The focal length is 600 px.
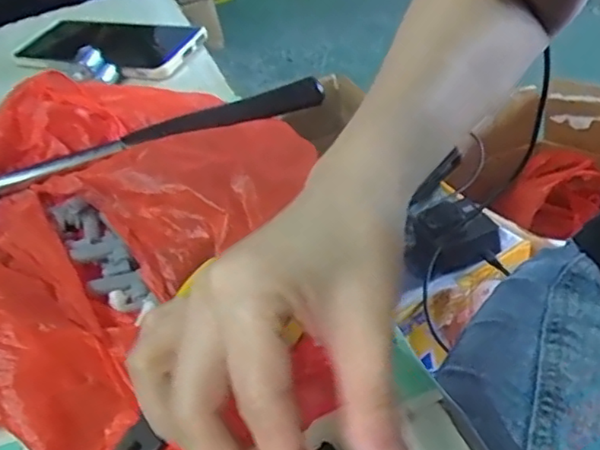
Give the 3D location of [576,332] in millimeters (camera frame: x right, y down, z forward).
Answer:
(137, 53, 296)

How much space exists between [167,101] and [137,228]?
121 millimetres

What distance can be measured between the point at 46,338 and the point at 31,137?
0.559ft

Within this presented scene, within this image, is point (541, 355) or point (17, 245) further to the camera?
point (17, 245)

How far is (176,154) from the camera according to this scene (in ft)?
1.11

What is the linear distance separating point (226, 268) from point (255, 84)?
1.67 metres

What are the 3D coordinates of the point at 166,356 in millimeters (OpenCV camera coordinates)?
(-45, 45, 205)

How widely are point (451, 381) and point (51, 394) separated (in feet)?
0.64

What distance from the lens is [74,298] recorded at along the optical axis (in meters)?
0.29

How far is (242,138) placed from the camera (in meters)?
0.35

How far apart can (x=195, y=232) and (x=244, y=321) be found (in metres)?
0.14

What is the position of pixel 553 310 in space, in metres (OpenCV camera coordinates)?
(0.132, 0.044, 0.312)

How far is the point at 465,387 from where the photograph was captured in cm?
30.4

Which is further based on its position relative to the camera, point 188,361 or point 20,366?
point 20,366

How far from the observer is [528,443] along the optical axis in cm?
25.7

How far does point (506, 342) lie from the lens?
313 mm

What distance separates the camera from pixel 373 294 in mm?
200

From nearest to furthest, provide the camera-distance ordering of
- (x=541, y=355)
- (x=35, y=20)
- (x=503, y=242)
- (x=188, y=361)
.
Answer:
(x=188, y=361), (x=541, y=355), (x=35, y=20), (x=503, y=242)

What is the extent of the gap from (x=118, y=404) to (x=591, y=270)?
25.8 centimetres

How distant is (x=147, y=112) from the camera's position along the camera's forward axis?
1.321 feet

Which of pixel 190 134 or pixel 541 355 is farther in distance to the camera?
pixel 190 134

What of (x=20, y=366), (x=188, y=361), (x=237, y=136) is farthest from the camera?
(x=237, y=136)

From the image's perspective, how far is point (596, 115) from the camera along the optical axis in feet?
2.82
